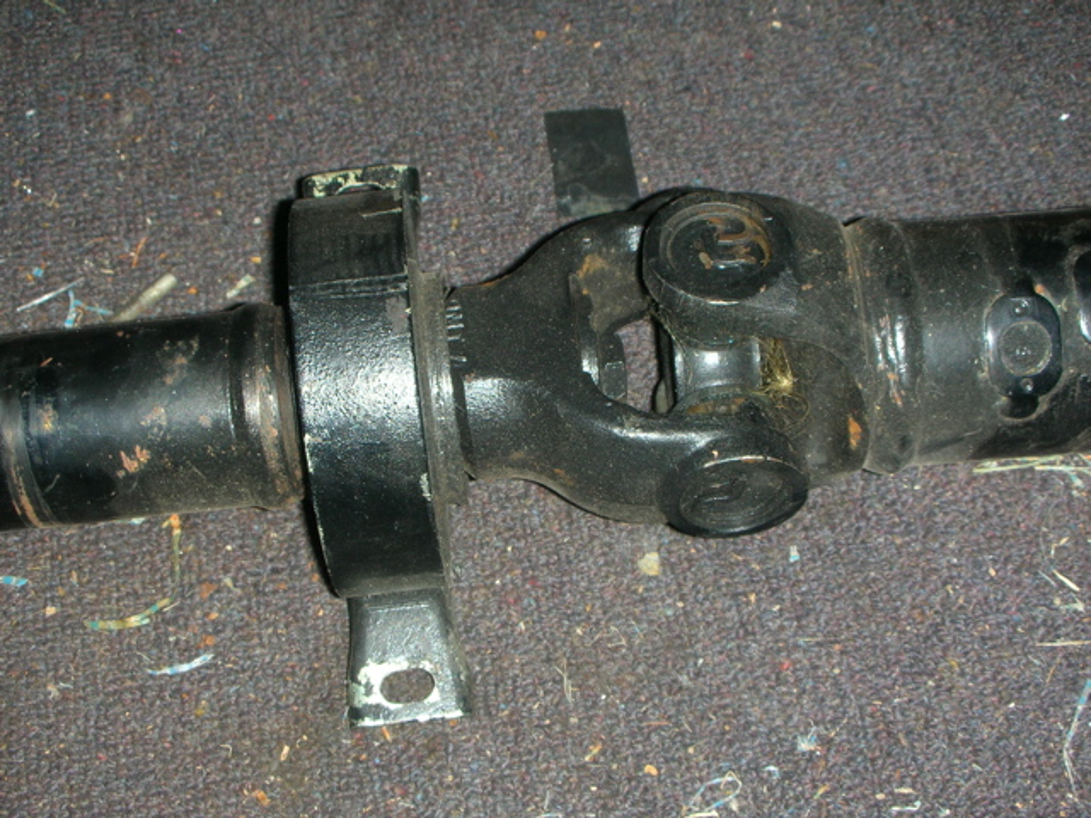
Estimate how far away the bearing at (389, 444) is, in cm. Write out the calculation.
Edge pixels: (345, 171), (399, 723)
True size ~ 14.5 cm
Size in the image = sqrt((399 - 345)**2 + (723 - 171)**2) = 555 px
Focal length ~ 1920 px
Distance from the camera = focal length * true size / size in the image = 1920 * 14.5 / 555 = 50.2 cm
